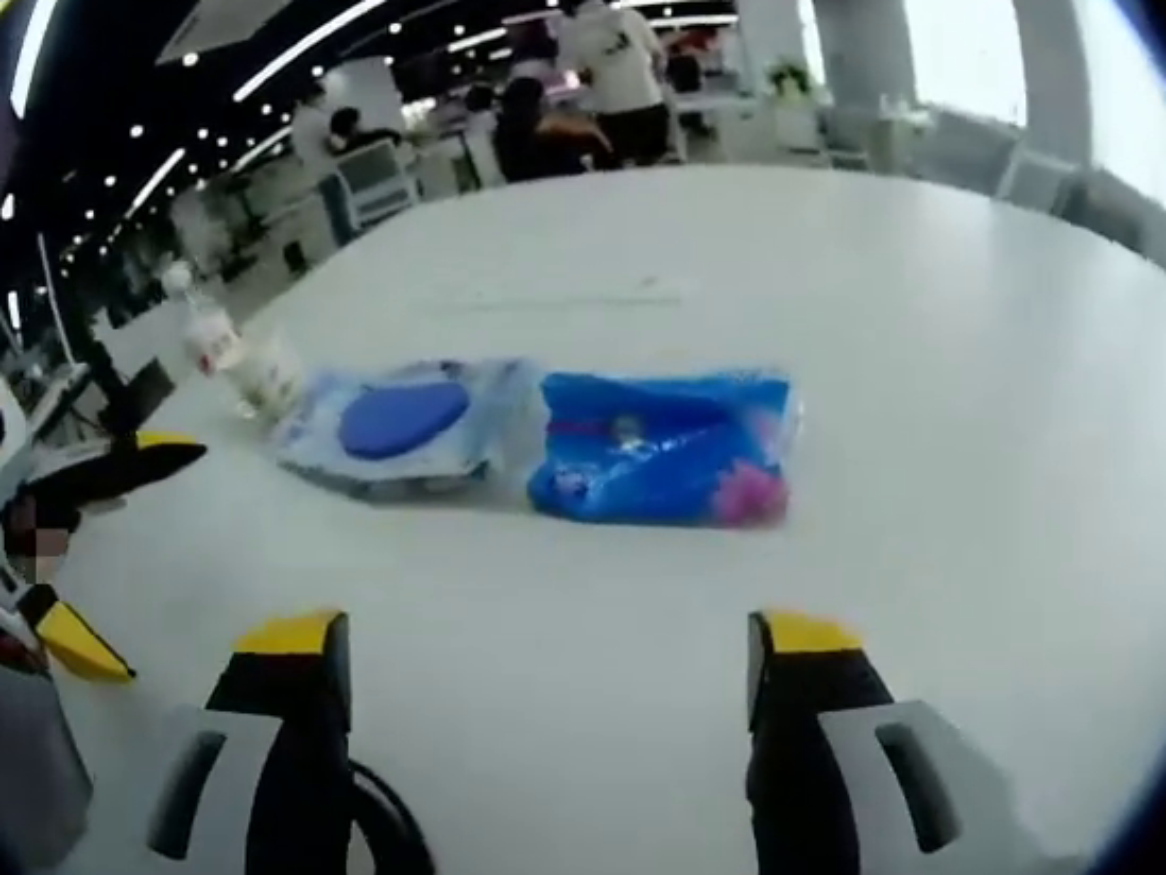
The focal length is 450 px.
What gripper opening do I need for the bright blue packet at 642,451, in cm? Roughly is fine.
7
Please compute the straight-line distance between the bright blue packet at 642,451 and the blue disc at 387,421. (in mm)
173
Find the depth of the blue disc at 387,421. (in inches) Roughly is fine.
12
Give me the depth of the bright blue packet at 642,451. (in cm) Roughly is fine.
22
